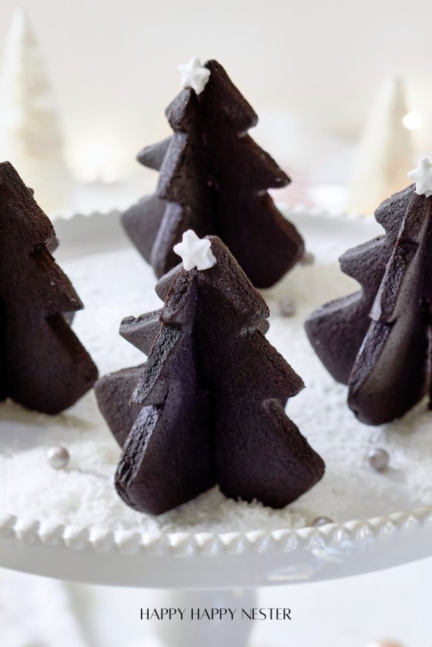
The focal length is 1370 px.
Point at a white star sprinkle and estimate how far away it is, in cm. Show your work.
Location: (195, 251)
Edge pixels: (182, 238), (210, 266)
Size in the image = sqrt((210 - 182)^2 + (266 - 238)^2) = 40 px
Real size ≈ 1.2 cm
Depth = focal length * real size / size in the image = 1370 * 1.2 / 40 = 41.1 cm
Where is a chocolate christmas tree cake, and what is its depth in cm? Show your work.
Location: (206, 394)
Edge pixels: (190, 231), (227, 495)
Size in the image = sqrt((227 - 190)^2 + (495 - 231)^2) = 267 px
Real size ≈ 8.4 cm
Depth = focal length * real size / size in the image = 1370 * 8.4 / 267 = 43.1 cm
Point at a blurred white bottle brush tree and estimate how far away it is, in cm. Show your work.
Location: (382, 151)
Edge pixels: (367, 214), (400, 78)
Size in the image = sqrt((400 - 367)^2 + (214 - 78)^2) = 140 px
Real size ≈ 7.7 cm
Depth = focal length * real size / size in the image = 1370 * 7.7 / 140 = 75.3 cm
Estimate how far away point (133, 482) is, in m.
0.43
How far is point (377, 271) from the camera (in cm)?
46.0
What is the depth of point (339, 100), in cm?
95.2
